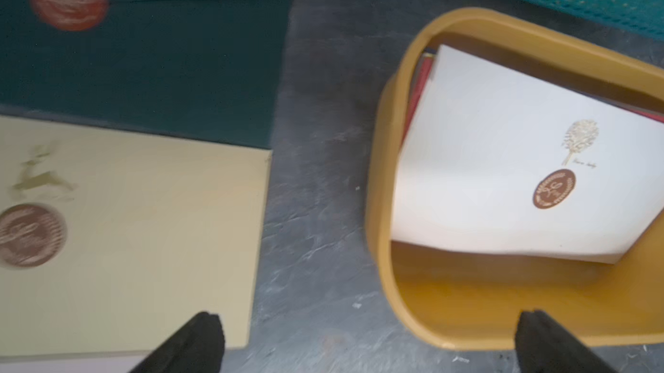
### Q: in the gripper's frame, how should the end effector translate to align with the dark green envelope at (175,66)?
Left 4.2 inches / up 1.7 inches

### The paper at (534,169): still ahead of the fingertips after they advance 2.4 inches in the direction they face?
Yes

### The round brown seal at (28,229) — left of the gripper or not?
Yes

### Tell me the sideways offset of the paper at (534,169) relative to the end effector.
Right 4.0 inches

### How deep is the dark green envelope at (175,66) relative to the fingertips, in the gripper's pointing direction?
Approx. 4.5 inches

